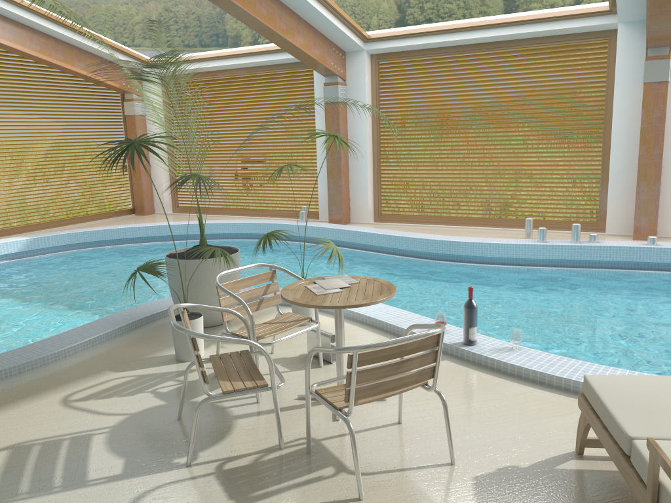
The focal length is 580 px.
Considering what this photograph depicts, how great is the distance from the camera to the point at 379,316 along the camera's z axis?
5036 mm

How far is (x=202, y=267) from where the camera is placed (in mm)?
4910

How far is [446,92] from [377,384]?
26.9 ft

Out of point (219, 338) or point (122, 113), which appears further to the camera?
point (122, 113)

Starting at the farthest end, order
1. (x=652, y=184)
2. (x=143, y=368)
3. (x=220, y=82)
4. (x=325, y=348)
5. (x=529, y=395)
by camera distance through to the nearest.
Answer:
(x=220, y=82)
(x=652, y=184)
(x=143, y=368)
(x=529, y=395)
(x=325, y=348)

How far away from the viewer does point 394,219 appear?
1067 centimetres

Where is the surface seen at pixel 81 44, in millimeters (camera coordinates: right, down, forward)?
(-4827, -3930, 11047)

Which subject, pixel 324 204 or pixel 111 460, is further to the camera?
pixel 324 204

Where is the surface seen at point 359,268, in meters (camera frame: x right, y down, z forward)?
(0.34, 0.25, 8.32)

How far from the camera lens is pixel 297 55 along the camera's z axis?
9.28m

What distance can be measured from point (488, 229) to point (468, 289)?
5.66m

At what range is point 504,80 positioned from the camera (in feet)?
31.3

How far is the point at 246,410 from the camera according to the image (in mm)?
3558

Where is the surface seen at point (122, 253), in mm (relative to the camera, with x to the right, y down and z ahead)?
(-3667, 40, 10022)

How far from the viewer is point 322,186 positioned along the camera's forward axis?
36.1 feet

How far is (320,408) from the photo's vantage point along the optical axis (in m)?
3.56

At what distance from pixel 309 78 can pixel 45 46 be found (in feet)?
15.9

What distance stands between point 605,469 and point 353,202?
823 cm

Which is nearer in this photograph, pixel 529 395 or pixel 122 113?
pixel 529 395

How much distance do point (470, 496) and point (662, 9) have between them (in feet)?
21.3

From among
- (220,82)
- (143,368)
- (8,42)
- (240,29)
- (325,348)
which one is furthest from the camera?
(240,29)

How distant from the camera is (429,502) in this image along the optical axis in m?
2.62

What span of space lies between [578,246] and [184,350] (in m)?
5.64
